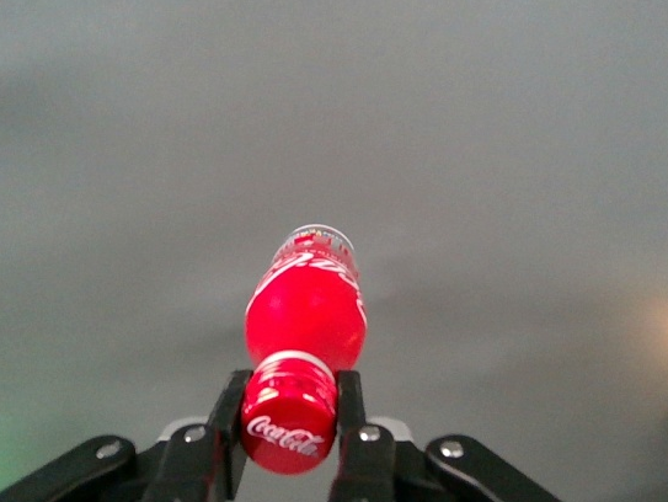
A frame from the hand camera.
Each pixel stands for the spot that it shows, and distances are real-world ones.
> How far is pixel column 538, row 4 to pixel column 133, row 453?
about 51.6 centimetres
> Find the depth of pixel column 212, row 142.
about 45.3 centimetres
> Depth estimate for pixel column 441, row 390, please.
about 53.5 centimetres
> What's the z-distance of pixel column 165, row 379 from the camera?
about 49.9 centimetres
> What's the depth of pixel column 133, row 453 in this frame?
about 10.6 centimetres
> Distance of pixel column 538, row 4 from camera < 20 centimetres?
no
